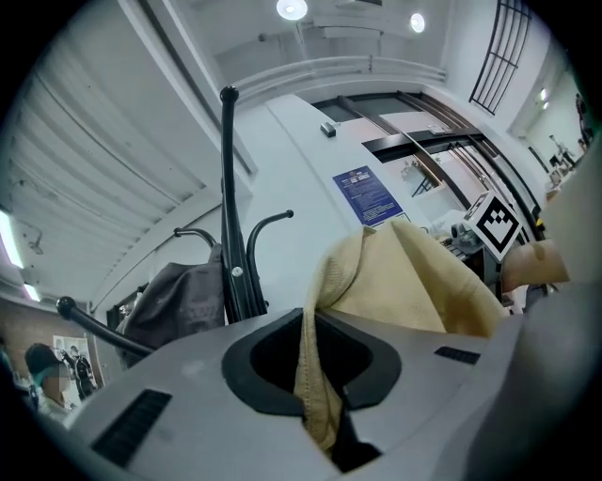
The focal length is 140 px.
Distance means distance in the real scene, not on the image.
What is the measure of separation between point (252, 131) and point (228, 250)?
6.540 feet

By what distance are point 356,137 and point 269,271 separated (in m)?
1.955

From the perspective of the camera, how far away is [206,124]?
598 mm

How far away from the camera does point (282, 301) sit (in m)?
0.772

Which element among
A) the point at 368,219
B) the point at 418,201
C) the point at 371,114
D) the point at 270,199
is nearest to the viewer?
the point at 368,219

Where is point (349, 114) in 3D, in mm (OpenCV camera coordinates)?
(768, -2159, 1891)

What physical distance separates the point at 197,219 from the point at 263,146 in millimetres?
996

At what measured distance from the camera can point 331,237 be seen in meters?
0.844

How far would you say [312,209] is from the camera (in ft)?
3.054

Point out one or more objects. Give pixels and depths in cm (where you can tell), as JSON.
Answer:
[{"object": "coat rack pole", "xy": [229, 196], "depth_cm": 16.3}, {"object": "tan cloth", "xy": [315, 376]}]

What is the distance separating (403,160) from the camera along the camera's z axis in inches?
54.80

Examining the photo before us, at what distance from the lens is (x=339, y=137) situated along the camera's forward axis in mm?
1132

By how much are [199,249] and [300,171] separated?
40.80 inches

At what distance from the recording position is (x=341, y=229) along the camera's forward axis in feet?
2.776

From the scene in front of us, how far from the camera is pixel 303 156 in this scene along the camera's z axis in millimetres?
1126

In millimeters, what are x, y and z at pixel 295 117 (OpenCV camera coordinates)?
(-104, -1489, 1408)

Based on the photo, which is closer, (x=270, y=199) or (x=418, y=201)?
(x=270, y=199)

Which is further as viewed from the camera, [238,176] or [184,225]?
[184,225]
